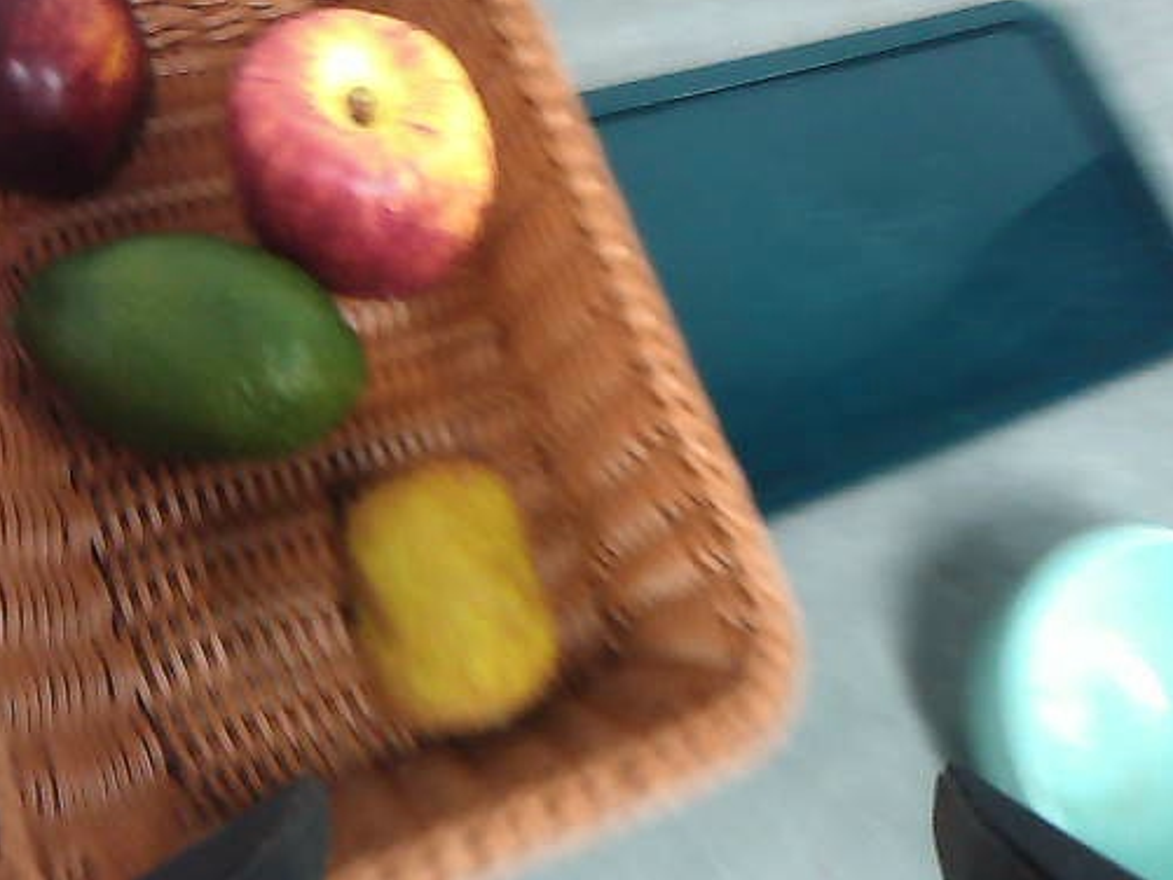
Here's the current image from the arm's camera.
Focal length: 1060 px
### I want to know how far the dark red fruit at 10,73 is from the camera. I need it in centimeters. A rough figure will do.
26 centimeters.

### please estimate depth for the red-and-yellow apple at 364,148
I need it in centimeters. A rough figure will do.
27 centimeters.

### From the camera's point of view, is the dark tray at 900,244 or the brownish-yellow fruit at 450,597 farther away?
The dark tray.

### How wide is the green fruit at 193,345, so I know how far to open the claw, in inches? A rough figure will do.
2 inches.

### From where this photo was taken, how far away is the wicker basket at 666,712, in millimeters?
275 millimeters.

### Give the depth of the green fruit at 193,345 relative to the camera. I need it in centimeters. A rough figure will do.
26 centimeters.

